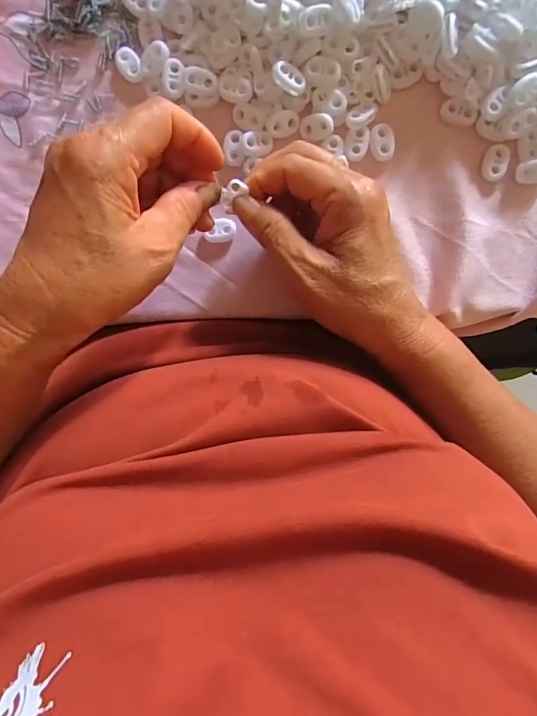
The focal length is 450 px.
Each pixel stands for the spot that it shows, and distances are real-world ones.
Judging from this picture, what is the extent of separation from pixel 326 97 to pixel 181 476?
0.243 m

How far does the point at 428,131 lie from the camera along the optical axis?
0.942 ft

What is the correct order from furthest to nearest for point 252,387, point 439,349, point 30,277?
1. point 439,349
2. point 252,387
3. point 30,277

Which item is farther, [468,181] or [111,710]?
[468,181]

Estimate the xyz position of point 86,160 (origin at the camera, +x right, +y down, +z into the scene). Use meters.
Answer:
(-0.077, -0.084, 0.189)

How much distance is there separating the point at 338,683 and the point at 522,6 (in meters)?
0.345

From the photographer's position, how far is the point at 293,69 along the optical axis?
10.70 inches

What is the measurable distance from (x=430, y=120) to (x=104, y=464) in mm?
283

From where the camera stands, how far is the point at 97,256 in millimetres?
198

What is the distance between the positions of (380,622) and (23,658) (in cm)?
12.5

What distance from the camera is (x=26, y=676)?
14.9cm

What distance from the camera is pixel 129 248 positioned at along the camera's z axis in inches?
8.07

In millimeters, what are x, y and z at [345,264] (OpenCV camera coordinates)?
(40, -49, 233)

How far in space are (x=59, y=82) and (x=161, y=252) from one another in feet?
0.592

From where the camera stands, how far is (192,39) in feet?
0.918

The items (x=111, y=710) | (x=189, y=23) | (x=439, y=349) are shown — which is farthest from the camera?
(x=189, y=23)

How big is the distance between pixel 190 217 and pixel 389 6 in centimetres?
17.0

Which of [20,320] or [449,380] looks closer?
[20,320]

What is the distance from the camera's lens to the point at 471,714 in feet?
0.460

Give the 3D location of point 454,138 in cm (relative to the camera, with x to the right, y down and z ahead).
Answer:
(12.0, -14.1, 28.7)

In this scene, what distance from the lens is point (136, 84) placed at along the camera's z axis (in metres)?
0.296

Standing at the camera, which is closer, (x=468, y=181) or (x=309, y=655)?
(x=309, y=655)

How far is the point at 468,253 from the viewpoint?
289 millimetres
